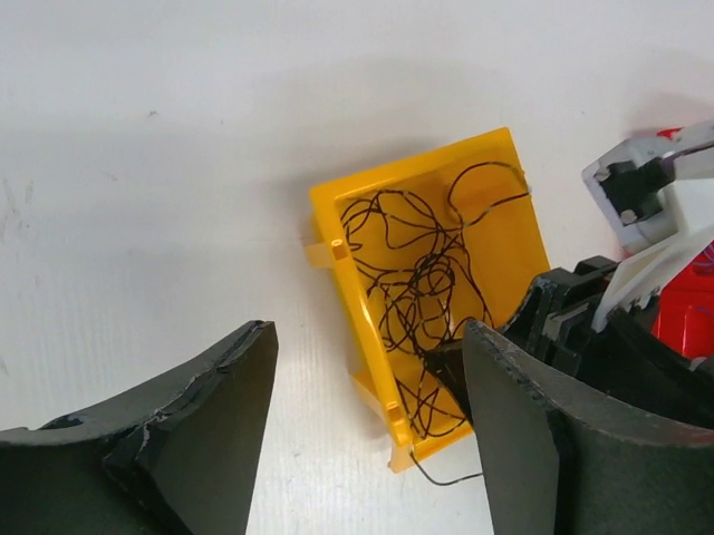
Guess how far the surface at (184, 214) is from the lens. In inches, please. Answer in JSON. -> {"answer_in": 11.6}
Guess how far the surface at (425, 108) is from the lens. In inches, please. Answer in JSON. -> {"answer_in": 13.2}
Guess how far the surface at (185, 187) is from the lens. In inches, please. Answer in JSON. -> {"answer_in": 11.6}
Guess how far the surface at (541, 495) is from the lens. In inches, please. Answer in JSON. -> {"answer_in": 3.1}
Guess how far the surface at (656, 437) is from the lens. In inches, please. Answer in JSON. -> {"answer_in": 2.3}
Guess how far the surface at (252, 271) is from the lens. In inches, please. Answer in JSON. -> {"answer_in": 12.0}
